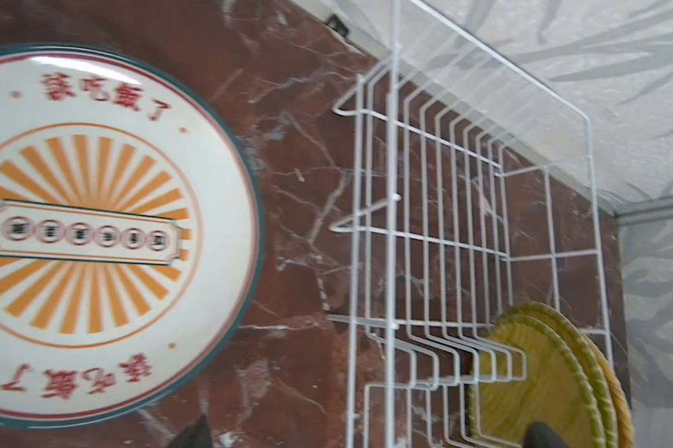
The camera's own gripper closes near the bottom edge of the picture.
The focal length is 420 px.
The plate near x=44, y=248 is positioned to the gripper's left.
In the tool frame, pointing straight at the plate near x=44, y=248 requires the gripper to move down.
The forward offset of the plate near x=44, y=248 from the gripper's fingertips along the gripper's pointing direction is 139 millimetres.
